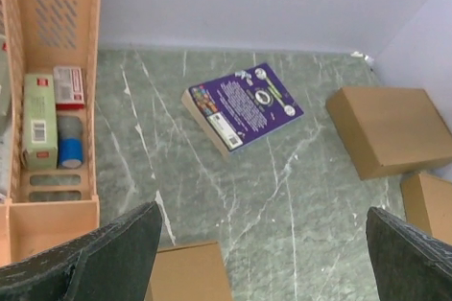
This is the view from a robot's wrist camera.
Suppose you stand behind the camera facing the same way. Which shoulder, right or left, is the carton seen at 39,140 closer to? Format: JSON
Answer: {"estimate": "left"}
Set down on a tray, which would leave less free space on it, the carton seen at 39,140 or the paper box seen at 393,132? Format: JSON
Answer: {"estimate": "the paper box"}
